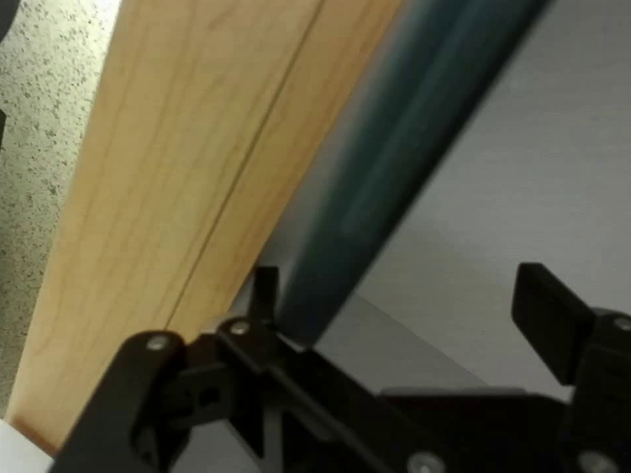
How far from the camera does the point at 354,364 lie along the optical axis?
1.273ft

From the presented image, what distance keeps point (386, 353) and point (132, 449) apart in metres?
0.34

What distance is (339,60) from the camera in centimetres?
11.9

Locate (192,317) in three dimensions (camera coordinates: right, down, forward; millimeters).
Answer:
(-41, 27, 162)

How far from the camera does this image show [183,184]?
0.14 metres

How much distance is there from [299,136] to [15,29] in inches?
19.77

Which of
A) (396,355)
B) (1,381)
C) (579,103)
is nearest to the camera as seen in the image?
(579,103)

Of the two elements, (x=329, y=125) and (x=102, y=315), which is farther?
(x=102, y=315)

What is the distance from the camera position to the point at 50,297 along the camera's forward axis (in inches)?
7.11

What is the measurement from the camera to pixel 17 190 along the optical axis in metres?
0.56

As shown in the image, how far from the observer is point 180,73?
13.3cm

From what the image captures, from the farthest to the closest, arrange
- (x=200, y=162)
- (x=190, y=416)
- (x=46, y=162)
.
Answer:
(x=46, y=162) > (x=200, y=162) > (x=190, y=416)

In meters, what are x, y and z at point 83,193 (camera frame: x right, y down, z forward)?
(-0.076, -0.014, 0.158)

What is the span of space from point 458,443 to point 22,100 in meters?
0.57

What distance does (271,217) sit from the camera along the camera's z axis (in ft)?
0.46

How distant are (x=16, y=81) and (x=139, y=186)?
0.46 meters

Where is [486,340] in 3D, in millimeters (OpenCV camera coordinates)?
(146, 90, 416)

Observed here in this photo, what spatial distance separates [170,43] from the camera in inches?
5.15

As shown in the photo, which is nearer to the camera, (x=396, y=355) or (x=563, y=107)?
(x=563, y=107)

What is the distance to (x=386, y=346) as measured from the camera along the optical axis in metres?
0.41

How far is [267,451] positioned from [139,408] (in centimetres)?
3.0

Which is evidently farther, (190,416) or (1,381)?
(1,381)

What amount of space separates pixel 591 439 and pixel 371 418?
3.4cm
